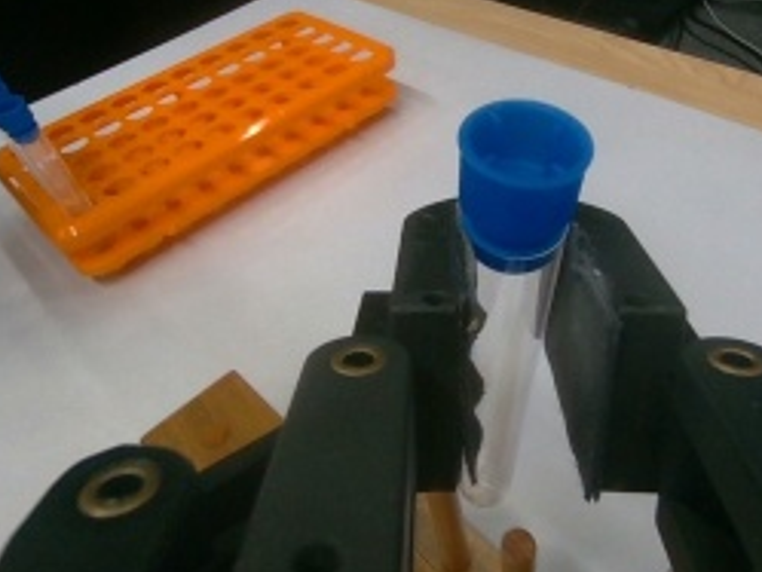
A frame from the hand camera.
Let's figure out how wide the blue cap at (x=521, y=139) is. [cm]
About 1.3 cm across.
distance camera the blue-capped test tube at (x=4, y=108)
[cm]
That's 31.4 cm.
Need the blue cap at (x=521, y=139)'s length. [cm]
My estimate is 2.0 cm.
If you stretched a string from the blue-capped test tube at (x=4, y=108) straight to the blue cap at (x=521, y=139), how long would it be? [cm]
Somewhere around 32.4 cm.
